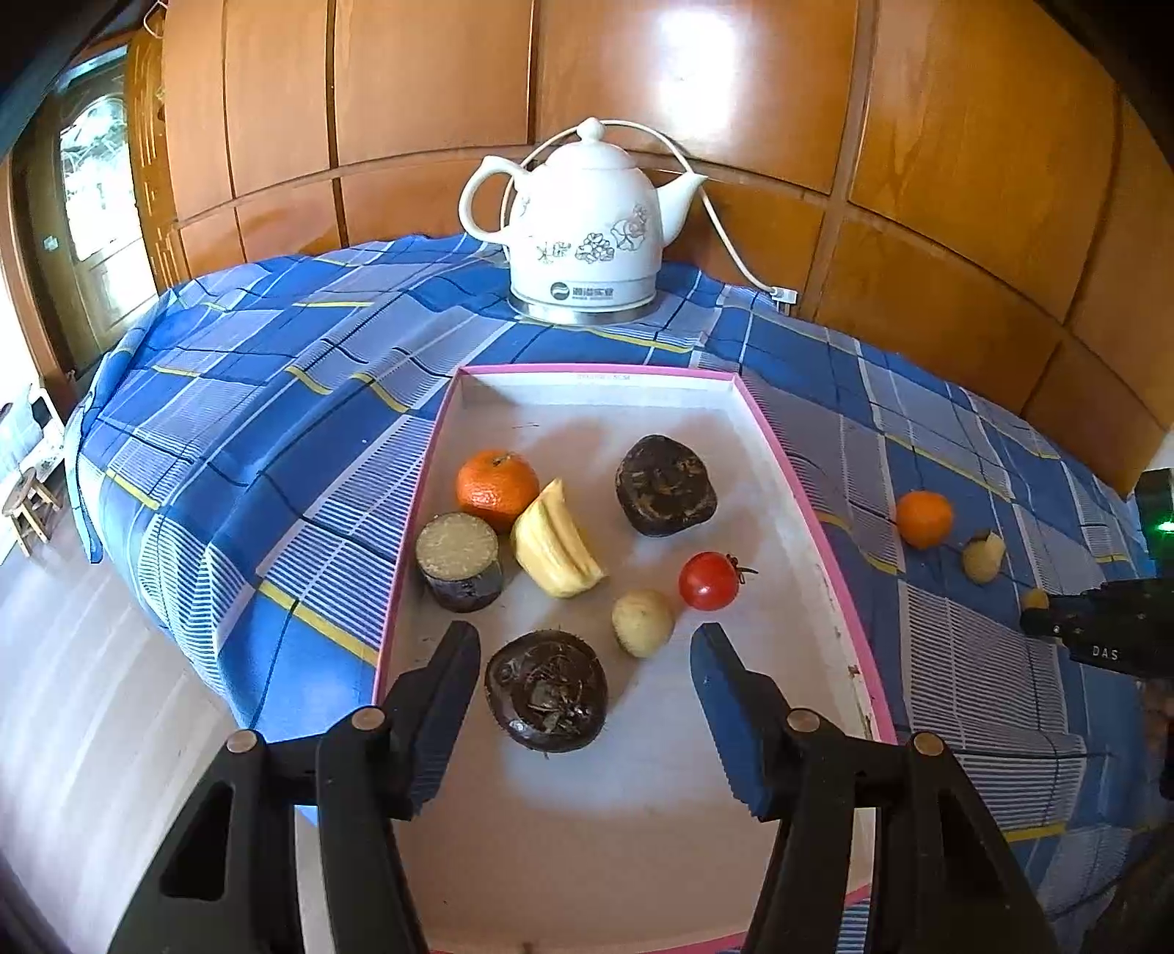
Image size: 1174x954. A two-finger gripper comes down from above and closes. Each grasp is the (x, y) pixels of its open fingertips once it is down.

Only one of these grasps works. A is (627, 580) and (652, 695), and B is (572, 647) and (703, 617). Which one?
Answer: A

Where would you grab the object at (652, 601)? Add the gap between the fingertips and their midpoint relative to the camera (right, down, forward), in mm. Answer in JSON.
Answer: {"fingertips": [[586, 616], [693, 650]], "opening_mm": 47, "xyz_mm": [23, 50, 181]}

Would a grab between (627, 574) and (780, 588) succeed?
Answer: Yes

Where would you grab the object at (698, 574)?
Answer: [[674, 564], [741, 619]]

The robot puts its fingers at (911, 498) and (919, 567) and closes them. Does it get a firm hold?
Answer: Yes

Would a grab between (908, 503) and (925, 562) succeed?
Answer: Yes

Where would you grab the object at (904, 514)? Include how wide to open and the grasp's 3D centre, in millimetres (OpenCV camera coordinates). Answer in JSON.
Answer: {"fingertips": [[870, 491], [956, 570]], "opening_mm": 82, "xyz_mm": [214, 12, 233]}

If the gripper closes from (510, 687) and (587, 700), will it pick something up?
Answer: No

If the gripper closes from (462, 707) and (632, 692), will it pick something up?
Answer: Yes

